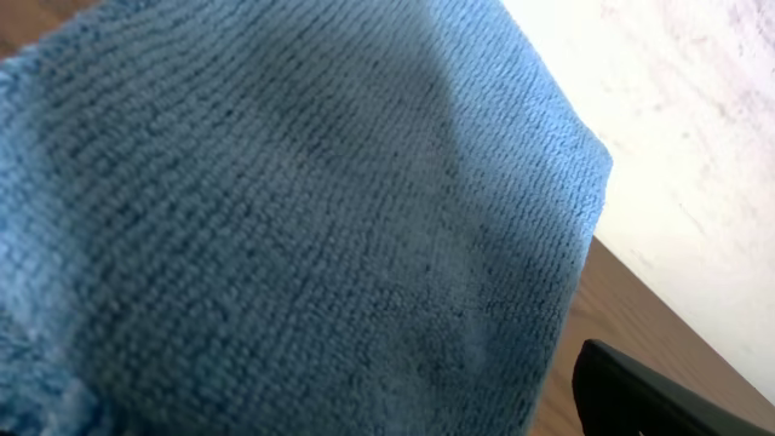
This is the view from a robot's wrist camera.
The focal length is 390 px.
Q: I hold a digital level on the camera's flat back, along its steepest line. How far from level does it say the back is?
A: 37°
